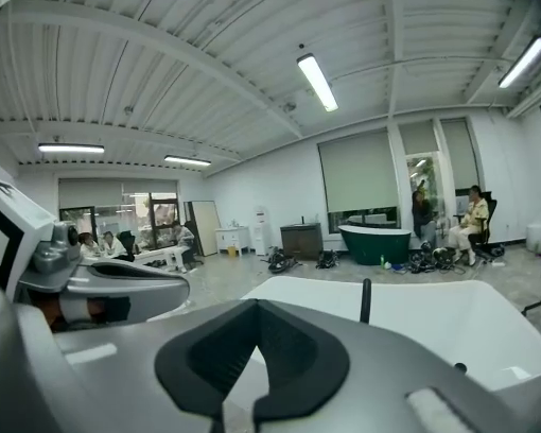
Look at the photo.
[request] How far back is the spot at pixel 286,235 relative to the spot at pixel 197,284, as seen by the camera?
[reply] The front-to-back separation from the spot at pixel 197,284 back to the spot at pixel 286,235 is 2.8 feet.
[request] Estimate the camera's range to the spot at pixel 199,231.
[reply] In camera coordinates, the spot at pixel 199,231 has a depth of 14.8 feet.
[request] Judge whether the spot at pixel 323,241 lies more than 5 feet away from the camera. Answer yes or no.
[reply] Yes.
[request] From the viewpoint of this shot, is the spot at pixel 166,262 under 7 feet away? Answer yes or no.
[reply] No.
[request] What distance separates the spot at pixel 274,85 from the camera?
[reply] In this image, the depth of the spot at pixel 274,85 is roughly 6.1 feet.
[request] How far into the scene is the spot at pixel 206,144, counting from the camera?
[reply] Relative to the camera, the spot at pixel 206,144 sits at a depth of 10.7 feet.
